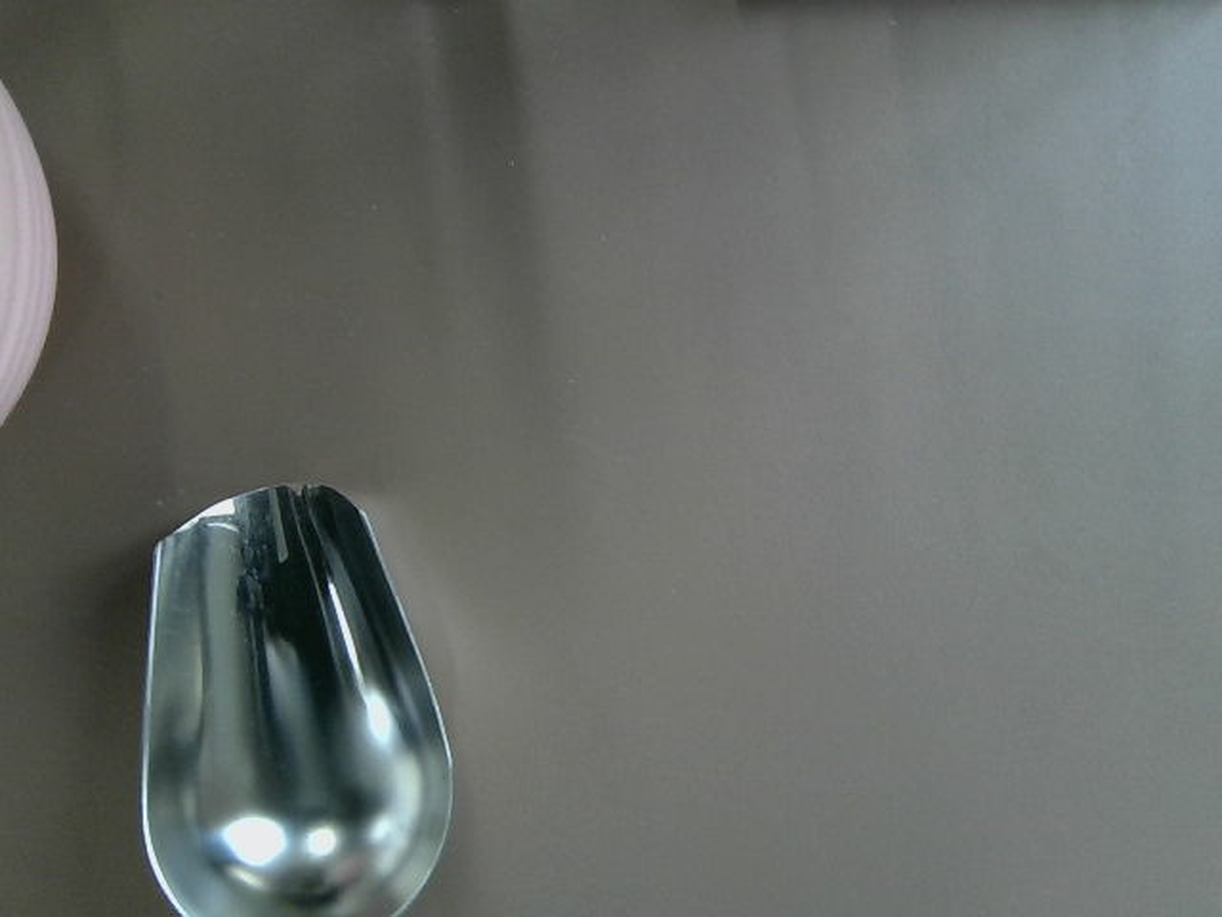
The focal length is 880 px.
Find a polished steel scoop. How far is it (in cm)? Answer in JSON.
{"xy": [294, 707], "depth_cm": 28.9}
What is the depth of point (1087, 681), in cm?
33.6
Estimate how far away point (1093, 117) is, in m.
0.33
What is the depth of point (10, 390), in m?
0.25
